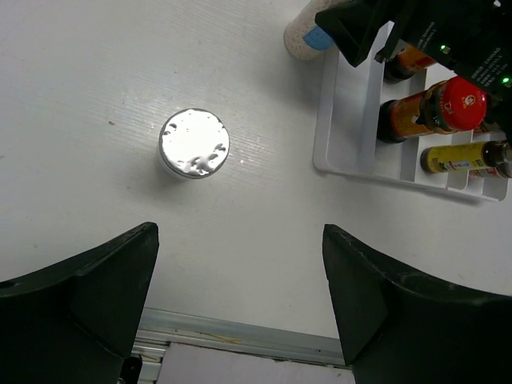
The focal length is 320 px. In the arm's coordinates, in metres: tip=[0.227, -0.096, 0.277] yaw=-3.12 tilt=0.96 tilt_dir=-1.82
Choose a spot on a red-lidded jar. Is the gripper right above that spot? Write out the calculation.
Red-lidded jar: at (452, 107)
Going straight down, the gripper lands at: (172, 211)
Error right in the image ≈ 0.294 m
Error up in the image ≈ 0.121 m
Image right, in the arm's axes = (cos(yaw), sin(yaw)) = (cos(-3.12), sin(-3.12)) = (-1.000, -0.022)
Image up, in the arm's axes = (-sin(yaw), cos(yaw)) = (0.022, -1.000)
Move = error right × image right + error up × image up = 0.294 × (-1.000, -0.022) + 0.121 × (0.022, -1.000) = (-0.291, -0.127) m
Target = tip + move = (0.227, -0.096) + (-0.291, -0.127) = (-0.064, -0.223) m
Distance to move = √((-0.291)² + (-0.127)²) = 0.318 m
Lined up (within 0.02 m)? 0.318 ≥ 0.02, so no
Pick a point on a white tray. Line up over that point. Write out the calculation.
White tray: at (347, 148)
Going straight down, the gripper lands at: (172, 211)
Error right in the image ≈ 0.256 m
Error up in the image ≈ 0.093 m
Image right, in the arm's axes = (cos(yaw), sin(yaw)) = (cos(-3.12), sin(-3.12)) = (-1.000, -0.022)
Image up, in the arm's axes = (-sin(yaw), cos(yaw)) = (0.022, -1.000)
Move = error right × image right + error up × image up = 0.256 × (-1.000, -0.022) + 0.093 × (0.022, -1.000) = (-0.254, -0.099) m
Target = tip + move = (0.227, -0.096) + (-0.254, -0.099) = (-0.027, -0.195) m
Distance to move = √((-0.254)² + (-0.099)²) = 0.273 m
Lined up before moving (within 0.02 m)? 0.273 ≥ 0.02, so no
